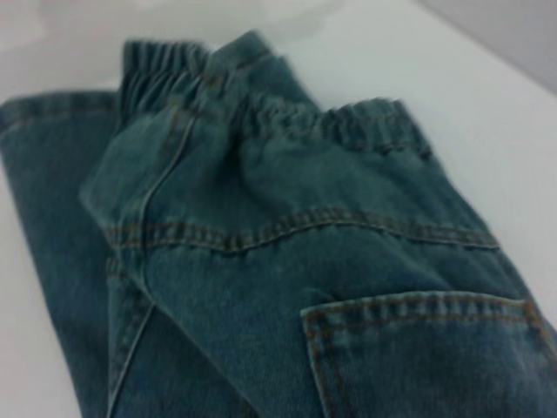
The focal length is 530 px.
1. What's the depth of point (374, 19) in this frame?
Point (374, 19) sits 36.3 centimetres from the camera.
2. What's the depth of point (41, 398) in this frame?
Point (41, 398) sits 25.2 centimetres from the camera.
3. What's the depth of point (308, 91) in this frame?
Point (308, 91) sits 33.5 centimetres from the camera.
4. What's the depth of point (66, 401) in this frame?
Point (66, 401) sits 25.1 centimetres from the camera.
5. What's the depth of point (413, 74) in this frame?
Point (413, 74) sits 33.9 centimetres from the camera.
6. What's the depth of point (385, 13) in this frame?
Point (385, 13) sits 36.5 centimetres from the camera.
